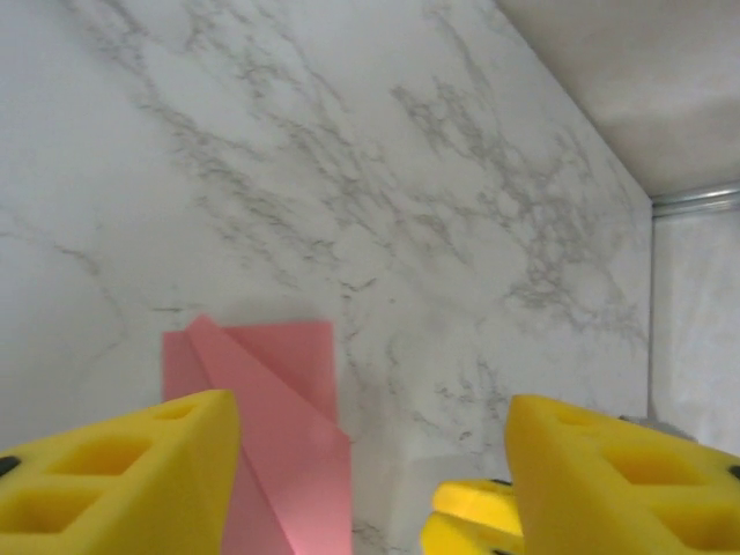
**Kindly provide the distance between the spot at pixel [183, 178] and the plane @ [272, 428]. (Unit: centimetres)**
approx. 13.3 cm

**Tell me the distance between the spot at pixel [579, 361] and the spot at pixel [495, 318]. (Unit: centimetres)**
approx. 17.1 cm

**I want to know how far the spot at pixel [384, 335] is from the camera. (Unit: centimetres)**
approx. 29.7 cm

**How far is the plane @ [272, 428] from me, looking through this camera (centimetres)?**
approx. 23.4 cm

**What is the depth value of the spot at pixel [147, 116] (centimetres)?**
approx. 20.7 cm

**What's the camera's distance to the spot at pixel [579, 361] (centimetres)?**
approx. 49.1 cm

